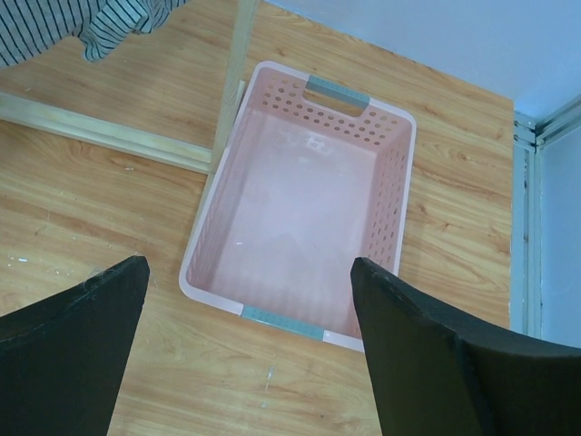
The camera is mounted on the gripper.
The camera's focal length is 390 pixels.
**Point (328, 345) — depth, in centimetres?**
Approximately 44.9 centimetres.

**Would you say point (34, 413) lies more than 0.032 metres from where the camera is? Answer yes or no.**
yes

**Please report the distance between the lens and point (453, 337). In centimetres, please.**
7.5 centimetres, roughly.

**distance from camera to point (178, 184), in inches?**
Looks like 18.4 inches.

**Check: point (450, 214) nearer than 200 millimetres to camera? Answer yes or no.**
no

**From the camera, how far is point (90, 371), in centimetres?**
About 9.7 centimetres.

